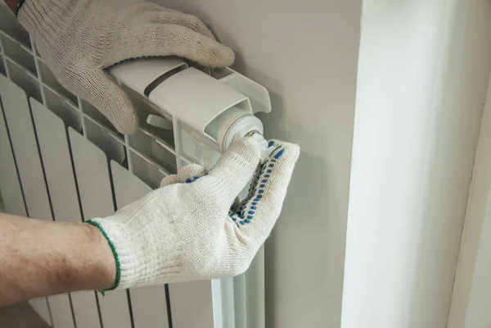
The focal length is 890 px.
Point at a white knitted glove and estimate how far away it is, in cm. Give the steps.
Pixel: (200, 218)
Edges: (117, 266), (297, 157)
Apparent span = sqrt((297 - 117)**2 + (266 - 157)**2) = 210 px
Physical span ~ 19.0 cm
Depth = focal length * physical span / apparent span = 890 * 19.0 / 210 = 80.5 cm
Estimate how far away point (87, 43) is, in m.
0.959
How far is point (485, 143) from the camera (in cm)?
98.1
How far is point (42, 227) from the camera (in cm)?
76.6
